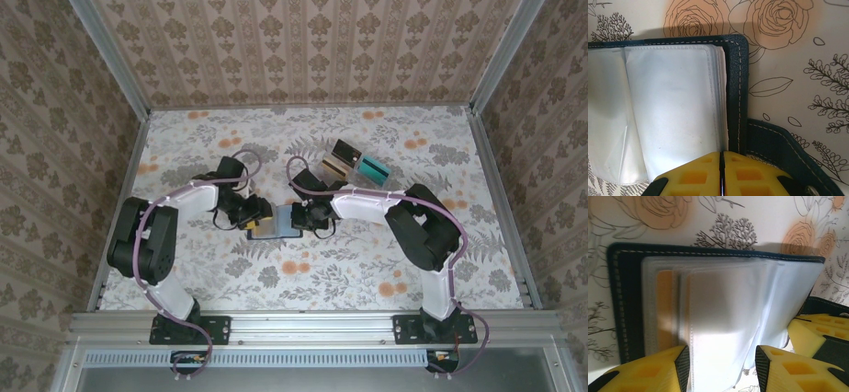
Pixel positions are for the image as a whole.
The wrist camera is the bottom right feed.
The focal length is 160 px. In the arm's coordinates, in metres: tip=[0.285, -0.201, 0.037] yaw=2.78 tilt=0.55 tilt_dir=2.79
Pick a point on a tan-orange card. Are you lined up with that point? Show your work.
Tan-orange card: pixel (664, 311)
Where the gripper would land: (712, 339)
Offset right in the picture ≈ -0.025 m
Offset up in the picture ≈ 0.028 m
Picture right, in the arm's axes = (cos(yaw), sin(yaw)) = (cos(2.78), sin(2.78)) = (-0.935, 0.354)
Picture up, in the arm's axes = (-sin(yaw), cos(yaw)) = (-0.354, -0.935)
Move = offset right × picture right + offset up × picture up = -0.025 × (-0.935, 0.354) + 0.028 × (-0.354, -0.935) = (0.013, -0.035) m
New position = tip + move = (0.285, -0.201) + (0.013, -0.035) = (0.298, -0.236) m
Length of the move = √(0.013² + (-0.035)²) = 0.037 m
Lined up (within 0.02 m)? 0.037 ≥ 0.02, so no
